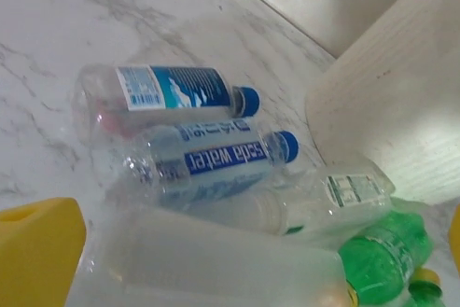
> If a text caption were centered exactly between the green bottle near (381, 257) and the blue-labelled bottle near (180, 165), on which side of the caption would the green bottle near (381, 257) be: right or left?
Right
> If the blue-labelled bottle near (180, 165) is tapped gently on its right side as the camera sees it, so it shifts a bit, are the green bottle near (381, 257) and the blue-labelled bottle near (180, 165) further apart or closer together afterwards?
Further apart
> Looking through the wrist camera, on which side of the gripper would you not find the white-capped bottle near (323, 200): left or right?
Left
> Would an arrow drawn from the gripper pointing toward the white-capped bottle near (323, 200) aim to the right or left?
Right
